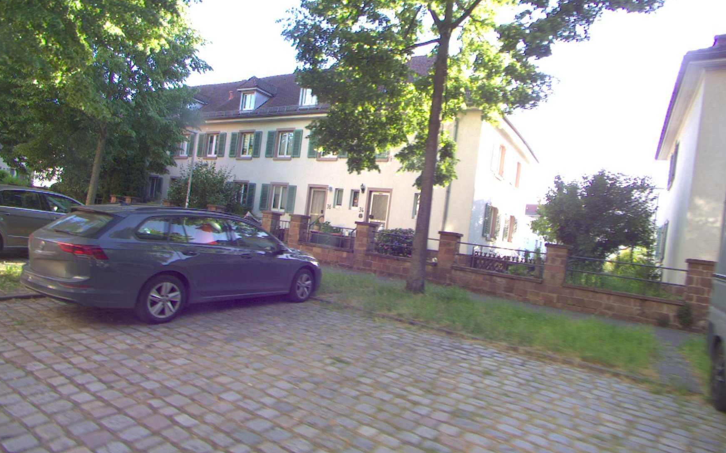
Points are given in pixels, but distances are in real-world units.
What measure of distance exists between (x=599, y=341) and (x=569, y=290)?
4.56 meters

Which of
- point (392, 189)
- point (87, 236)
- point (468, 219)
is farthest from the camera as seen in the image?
point (392, 189)

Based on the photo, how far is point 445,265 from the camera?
11965mm

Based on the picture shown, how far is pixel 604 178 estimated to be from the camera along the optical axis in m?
12.3

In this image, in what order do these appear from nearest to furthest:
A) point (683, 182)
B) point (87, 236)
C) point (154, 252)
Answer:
point (87, 236) < point (154, 252) < point (683, 182)

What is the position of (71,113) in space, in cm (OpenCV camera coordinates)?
(-1150, -426, 1674)

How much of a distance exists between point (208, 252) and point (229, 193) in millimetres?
15165

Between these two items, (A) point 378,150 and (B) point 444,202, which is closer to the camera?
(A) point 378,150

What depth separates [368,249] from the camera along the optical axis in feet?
44.7

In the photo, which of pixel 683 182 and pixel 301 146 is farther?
pixel 301 146

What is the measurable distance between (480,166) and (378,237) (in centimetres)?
485

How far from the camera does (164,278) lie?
525cm

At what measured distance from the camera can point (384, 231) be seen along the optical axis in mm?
16472

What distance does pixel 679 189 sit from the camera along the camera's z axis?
1290 centimetres

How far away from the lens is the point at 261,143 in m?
22.4

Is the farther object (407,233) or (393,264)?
(407,233)

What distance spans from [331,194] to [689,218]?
44.4 feet

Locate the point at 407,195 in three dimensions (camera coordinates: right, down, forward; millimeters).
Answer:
(1867, -1250, 17310)

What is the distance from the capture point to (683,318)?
28.7ft

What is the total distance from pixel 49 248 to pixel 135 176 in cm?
2094

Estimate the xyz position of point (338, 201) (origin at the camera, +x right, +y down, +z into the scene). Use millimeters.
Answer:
(-1167, -1131, 19556)

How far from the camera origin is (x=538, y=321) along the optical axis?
6753 millimetres

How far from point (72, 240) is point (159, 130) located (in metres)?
13.0
